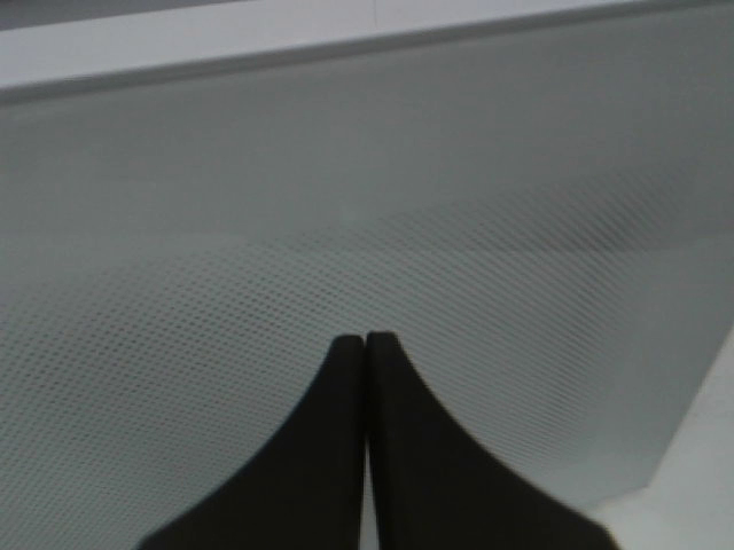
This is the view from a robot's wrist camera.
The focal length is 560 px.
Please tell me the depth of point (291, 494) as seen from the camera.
6.6cm
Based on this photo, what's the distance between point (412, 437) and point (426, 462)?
0.7cm
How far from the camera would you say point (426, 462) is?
7.3cm
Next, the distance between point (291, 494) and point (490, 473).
2.4cm
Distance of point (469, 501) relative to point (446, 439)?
1.6cm
